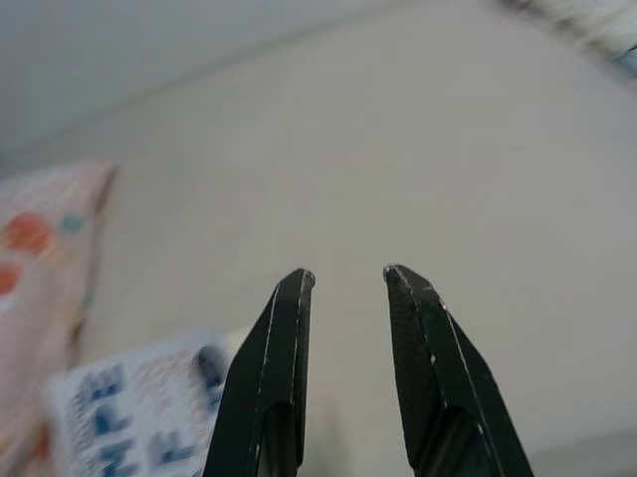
camera-to-point column 44, row 31 distance: 0.801 meters
the book at column 140, row 418 depth value: 0.350 meters
depth to point column 75, row 111: 0.906 meters
estimated 3D distance, the book at column 140, row 418 to point column 77, row 23: 0.799 meters
point column 422, row 312 observed depth: 0.083 meters
shallower of point column 34, row 384 and point column 77, row 23: point column 34, row 384
